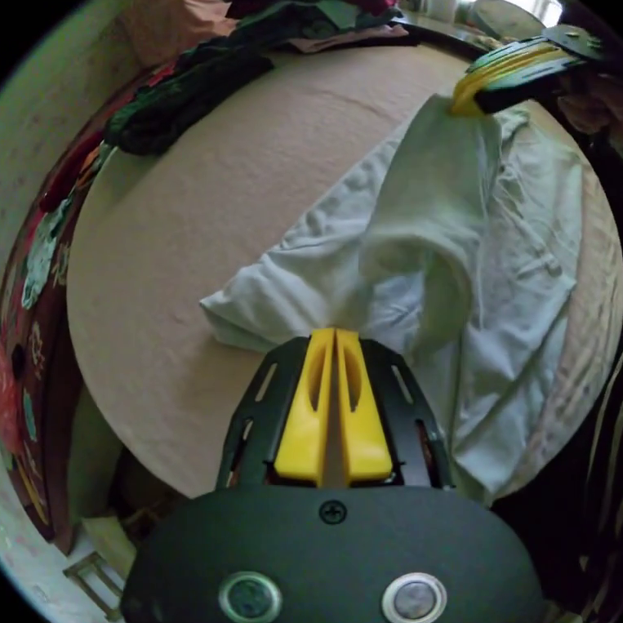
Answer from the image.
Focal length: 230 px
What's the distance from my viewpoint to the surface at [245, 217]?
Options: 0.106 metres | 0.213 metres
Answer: 0.213 metres
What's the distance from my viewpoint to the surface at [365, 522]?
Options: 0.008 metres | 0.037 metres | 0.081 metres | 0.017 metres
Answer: 0.037 metres
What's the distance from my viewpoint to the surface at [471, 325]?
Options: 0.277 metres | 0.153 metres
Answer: 0.153 metres
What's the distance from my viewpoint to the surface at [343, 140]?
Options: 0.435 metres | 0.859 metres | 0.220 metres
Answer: 0.220 metres
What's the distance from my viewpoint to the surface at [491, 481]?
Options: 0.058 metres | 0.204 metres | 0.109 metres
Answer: 0.109 metres
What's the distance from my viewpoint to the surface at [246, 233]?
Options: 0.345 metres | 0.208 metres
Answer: 0.208 metres
